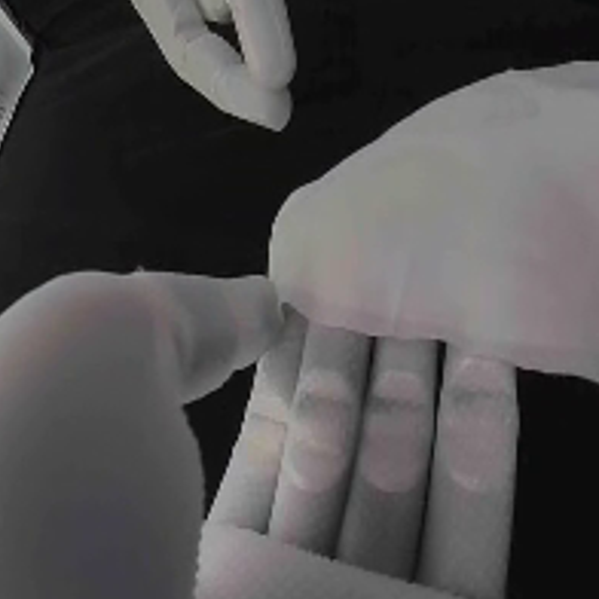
What's the depth of the spot at (117, 32) in this frame? Use mm. Return JSON.

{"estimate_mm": 1165}

Find the real distance, not the image one, between the spot at (166, 80) and the spot at (117, 132). Use mm. Return JSON.

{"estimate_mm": 168}

distance from camera to the spot at (291, 151)? Use mm. Return JSON.

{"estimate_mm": 802}

Based on this photo, what's the distance between the spot at (84, 191) and the spot at (291, 151)? Use mm. Return JSON.

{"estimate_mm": 530}

Please tell me the depth of the spot at (10, 206) as seen from the camera. Use mm. Return JSON.

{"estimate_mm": 995}

Quick one: depth of the spot at (25, 273)? Use mm. Return JSON.

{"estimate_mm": 877}

